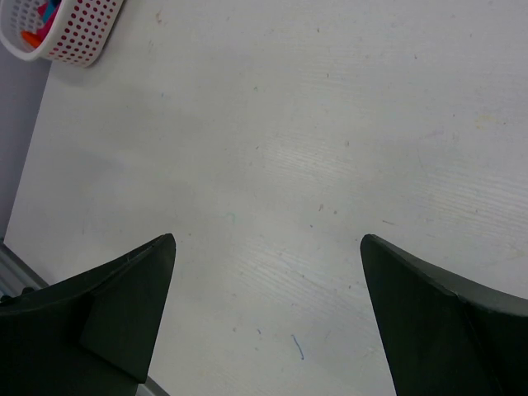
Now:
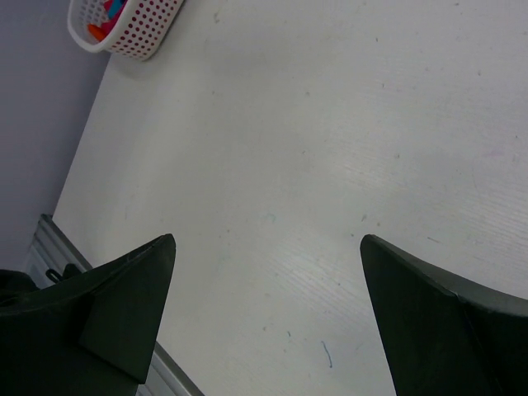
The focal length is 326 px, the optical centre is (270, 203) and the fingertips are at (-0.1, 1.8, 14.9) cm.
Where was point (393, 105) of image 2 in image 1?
[339, 93]
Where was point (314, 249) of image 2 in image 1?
[276, 244]
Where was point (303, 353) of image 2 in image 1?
[274, 349]
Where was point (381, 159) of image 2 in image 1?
[332, 148]
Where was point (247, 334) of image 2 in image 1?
[217, 337]
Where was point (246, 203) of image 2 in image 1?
[205, 204]
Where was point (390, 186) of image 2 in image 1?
[343, 174]
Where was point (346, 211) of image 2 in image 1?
[303, 203]
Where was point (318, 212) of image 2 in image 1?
[277, 206]
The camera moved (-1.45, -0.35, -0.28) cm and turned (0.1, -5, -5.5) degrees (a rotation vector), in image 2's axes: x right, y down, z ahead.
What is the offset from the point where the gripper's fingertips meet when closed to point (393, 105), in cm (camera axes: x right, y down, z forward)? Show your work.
Same point in image 1: (339, 93)
Lens distortion: small, but the point shifts too little to triangulate reliably
Depth ≈ 31.1 cm
Right of the camera ≈ 11.9 cm
Down from the camera ≈ -9.4 cm
From the fingertips = (right, down, depth) − fingertips = (11.9, -9.4, 31.1) − (-0.1, 1.8, 14.9) = (12.0, -11.2, 16.2) cm
Would the fingertips close on that exact spot? no
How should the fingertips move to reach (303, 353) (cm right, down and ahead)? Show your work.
Same point in image 1: (274, 349)
Lens distortion: small
With the camera's turn undone = (274, 349) rotated by (-0.1, 5, 5.5) degrees = (288, 351)
Parallax in x = 288 − 303 = -15 px
Pixels from centre = 288 − 270 = 18 px
Depth = (focal length × move right − pixels from centre × move ahead) ÷ parallax = (326 × (-1.45) − 18 × (-0.28)) ÷ (-15) = (-472.7 − (-5.04)) ÷ (-15) = -467.66 ÷ (-15) = 31.2 cm
Right of the camera ≈ 3.1 cm
Down from the camera ≈ 14.5 cm
From the fingertips = (right, down, depth) − fingertips = (3.1, 14.5, 31.2) − (-0.1, 1.8, 14.9) = (3.2, 12.7, 16.3) cm
Would the fingertips close on that exact spot? no
